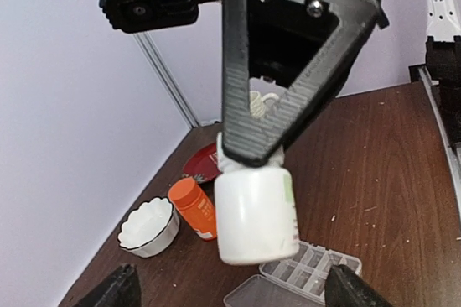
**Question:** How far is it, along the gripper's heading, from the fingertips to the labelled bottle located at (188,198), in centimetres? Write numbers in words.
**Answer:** twenty-eight centimetres

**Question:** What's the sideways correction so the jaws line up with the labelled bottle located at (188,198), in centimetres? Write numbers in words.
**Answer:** left: seven centimetres

